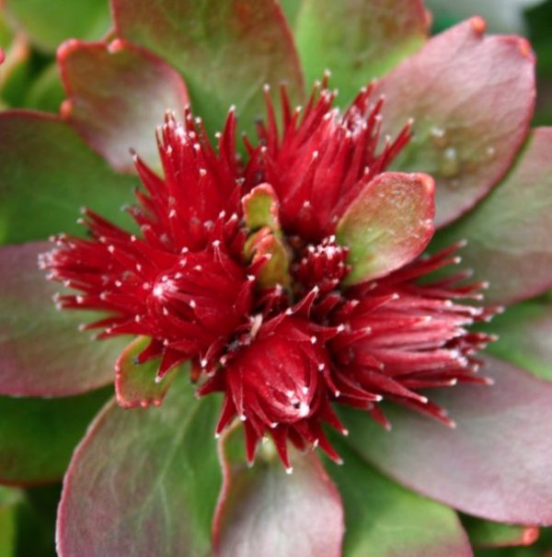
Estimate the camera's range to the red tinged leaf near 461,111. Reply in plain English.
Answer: 7.2 inches, roughly.
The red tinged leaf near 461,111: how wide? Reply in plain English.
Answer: My estimate is 0.8 inches.
